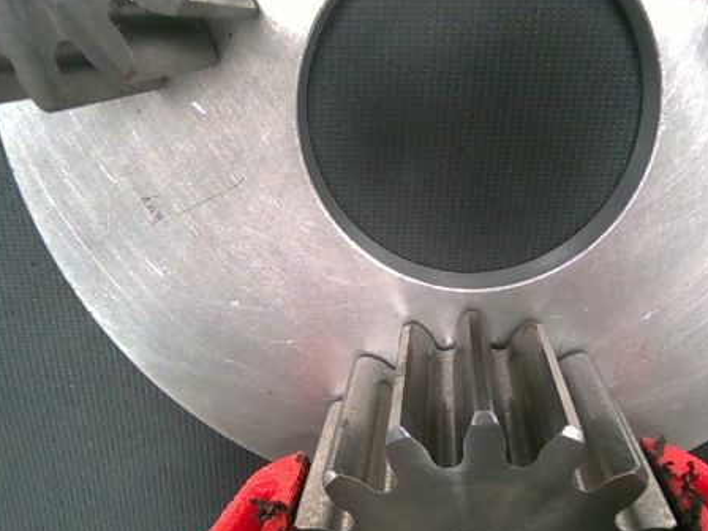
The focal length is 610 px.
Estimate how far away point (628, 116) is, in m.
0.088
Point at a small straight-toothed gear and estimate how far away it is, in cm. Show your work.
Pixel: (482, 509)
Edges: (302, 501), (666, 501)
Apparent size = 666 − 302 = 364 px
Actual size ≈ 4.6 cm
Distance = focal length × actual size ÷ apparent size = 610 × 4.6 ÷ 364 = 7.7 cm
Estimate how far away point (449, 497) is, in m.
0.072
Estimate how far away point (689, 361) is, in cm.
9.9
